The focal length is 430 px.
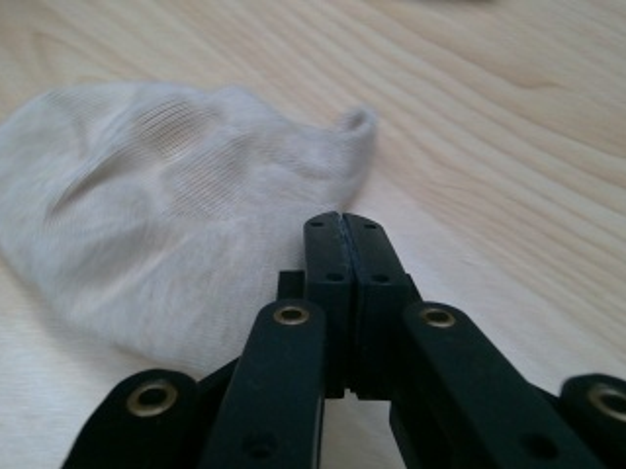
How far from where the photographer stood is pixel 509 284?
0.120 metres

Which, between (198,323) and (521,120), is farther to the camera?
(521,120)

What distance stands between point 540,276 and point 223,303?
0.090m

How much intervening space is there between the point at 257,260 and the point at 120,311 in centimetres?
3.1

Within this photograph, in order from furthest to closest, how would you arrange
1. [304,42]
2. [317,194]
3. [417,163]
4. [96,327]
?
[304,42] → [417,163] → [317,194] → [96,327]

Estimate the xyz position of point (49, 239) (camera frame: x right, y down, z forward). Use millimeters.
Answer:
(-60, 1, 94)

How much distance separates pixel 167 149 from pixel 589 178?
13.4cm

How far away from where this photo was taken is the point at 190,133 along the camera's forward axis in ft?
0.401

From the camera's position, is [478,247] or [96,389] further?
[478,247]

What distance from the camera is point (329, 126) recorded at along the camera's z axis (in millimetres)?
143

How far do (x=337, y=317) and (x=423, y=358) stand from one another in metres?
0.018

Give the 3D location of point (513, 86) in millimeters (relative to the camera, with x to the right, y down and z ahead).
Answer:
(75, -55, 160)

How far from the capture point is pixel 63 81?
144 millimetres

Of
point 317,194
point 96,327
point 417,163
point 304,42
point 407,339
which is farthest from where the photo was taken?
point 304,42

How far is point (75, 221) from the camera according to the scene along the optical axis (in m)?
0.097

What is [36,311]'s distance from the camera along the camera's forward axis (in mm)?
102

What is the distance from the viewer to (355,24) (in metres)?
0.170

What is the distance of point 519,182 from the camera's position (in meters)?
0.138

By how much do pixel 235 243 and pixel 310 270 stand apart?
0.027 m

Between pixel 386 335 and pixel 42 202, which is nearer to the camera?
pixel 386 335

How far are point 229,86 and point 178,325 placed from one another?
85mm

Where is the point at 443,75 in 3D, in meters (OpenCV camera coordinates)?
(0.049, -0.060, 0.160)

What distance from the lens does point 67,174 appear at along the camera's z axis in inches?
4.16
